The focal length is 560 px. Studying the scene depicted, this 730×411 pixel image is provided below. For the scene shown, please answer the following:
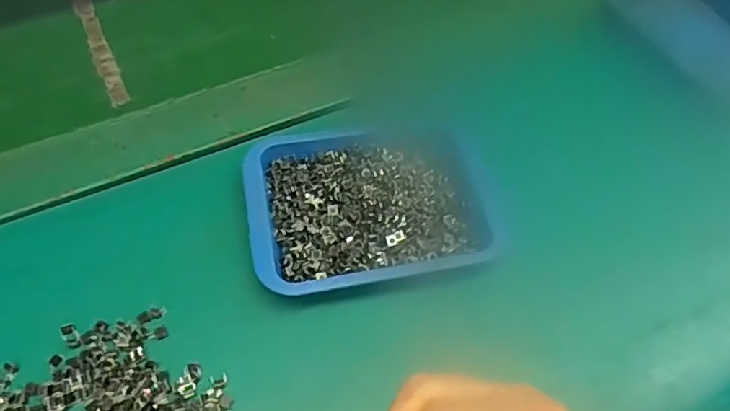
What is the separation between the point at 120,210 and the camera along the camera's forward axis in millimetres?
370

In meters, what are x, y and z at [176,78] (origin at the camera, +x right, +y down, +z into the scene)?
(-0.150, -0.101, 0.449)

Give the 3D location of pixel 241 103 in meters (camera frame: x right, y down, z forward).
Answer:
(-0.092, -0.076, 0.417)

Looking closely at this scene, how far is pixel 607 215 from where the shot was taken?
427 millimetres

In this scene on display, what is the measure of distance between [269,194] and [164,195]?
2.81 inches

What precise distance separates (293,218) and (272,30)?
0.20 metres

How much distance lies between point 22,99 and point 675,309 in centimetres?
48.2

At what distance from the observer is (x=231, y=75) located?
45.2 centimetres

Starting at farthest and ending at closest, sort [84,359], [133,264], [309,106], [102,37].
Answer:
[102,37] > [309,106] > [133,264] > [84,359]

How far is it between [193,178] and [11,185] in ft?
0.39

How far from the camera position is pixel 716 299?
35.6 centimetres

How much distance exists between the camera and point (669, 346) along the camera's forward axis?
1.116ft

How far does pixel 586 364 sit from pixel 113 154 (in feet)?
1.11

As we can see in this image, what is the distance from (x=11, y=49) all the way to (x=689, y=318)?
1.753 ft

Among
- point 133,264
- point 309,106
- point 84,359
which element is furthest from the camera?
point 309,106

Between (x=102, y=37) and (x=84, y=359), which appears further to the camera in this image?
(x=102, y=37)

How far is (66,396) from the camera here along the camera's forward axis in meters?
0.30

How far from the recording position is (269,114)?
1.350 ft

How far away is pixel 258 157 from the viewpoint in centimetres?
37.4

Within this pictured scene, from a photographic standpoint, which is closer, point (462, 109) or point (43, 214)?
point (43, 214)

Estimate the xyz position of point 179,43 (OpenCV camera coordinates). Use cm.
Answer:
(-15.4, -13.5, 46.8)

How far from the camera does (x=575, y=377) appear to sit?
13.09 inches
